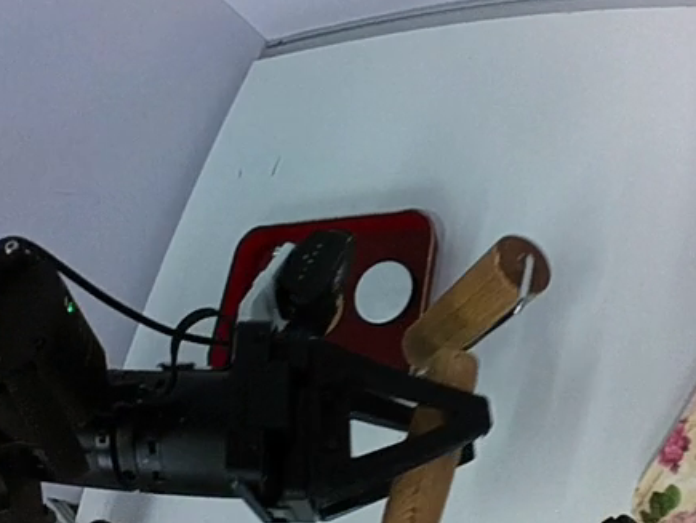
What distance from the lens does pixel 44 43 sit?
0.569 m

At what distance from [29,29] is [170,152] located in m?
0.263

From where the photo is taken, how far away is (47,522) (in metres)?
0.212

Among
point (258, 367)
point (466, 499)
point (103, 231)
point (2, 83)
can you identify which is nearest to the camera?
point (258, 367)

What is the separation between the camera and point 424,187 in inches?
19.54

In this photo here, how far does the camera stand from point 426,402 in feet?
0.743

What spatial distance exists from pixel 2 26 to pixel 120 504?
581mm

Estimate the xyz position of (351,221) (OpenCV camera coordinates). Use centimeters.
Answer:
(0.3, -3.7, 51.1)

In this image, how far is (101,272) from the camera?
675mm

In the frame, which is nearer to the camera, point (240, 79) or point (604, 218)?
point (604, 218)

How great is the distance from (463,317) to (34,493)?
0.706 feet

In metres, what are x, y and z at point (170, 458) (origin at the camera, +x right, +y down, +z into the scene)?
(-0.073, 0.079, 0.207)

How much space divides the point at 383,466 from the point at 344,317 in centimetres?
28.2

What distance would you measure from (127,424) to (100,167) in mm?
534

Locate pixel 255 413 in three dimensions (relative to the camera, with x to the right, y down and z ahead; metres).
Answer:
(-0.035, 0.056, 0.199)

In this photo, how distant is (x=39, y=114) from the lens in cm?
58.0

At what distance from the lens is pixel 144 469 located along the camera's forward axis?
8.16 inches

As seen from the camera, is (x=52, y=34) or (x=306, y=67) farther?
(x=306, y=67)

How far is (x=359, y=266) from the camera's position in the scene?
49.9cm

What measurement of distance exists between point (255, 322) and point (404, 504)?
9.8cm

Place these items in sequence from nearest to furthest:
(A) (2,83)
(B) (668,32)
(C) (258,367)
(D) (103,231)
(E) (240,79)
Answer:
(C) (258,367) < (B) (668,32) < (A) (2,83) < (D) (103,231) < (E) (240,79)

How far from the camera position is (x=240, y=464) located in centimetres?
18.7

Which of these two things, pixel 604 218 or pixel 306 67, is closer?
pixel 604 218
